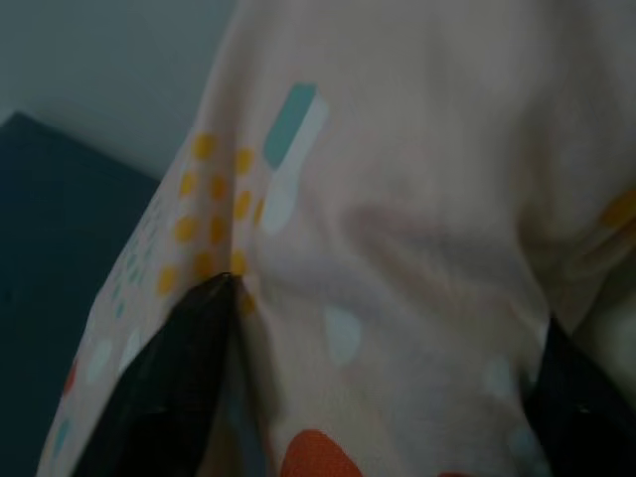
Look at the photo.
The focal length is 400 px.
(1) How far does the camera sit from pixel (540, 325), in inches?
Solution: 3 in.
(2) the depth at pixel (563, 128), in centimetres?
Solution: 7 cm.
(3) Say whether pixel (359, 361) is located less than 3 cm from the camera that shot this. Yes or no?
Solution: No.
